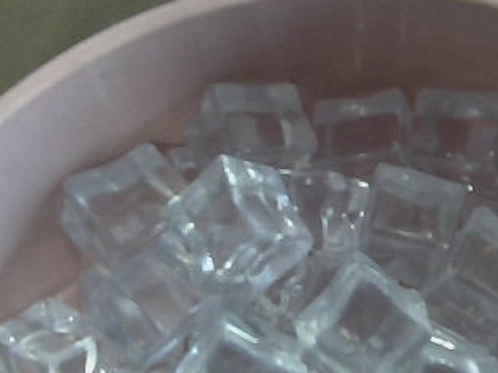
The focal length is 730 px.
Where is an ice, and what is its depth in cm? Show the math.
Pixel: (247, 120)
Opposite edges: (188, 125), (309, 125)
Size in the image = 309 - 188 = 121 px
Real size ≈ 2.9 cm
Depth = focal length · real size / size in the image = 730 · 2.9 / 121 = 17.5 cm
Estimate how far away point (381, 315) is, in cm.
16.9
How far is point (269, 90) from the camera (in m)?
0.175
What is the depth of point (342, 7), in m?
0.134
